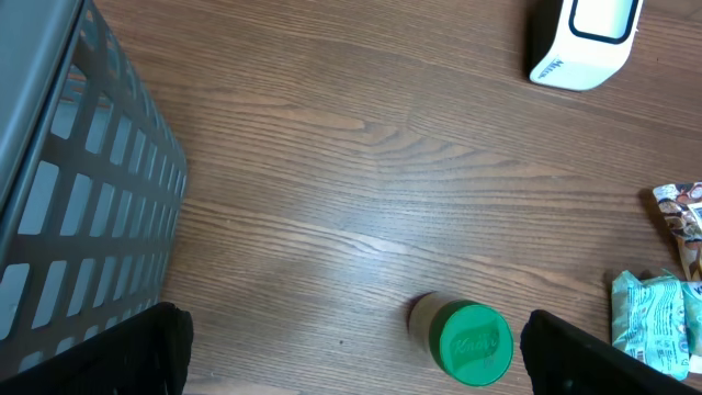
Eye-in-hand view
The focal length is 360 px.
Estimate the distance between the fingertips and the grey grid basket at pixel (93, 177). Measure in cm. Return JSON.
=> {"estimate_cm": 13.4}
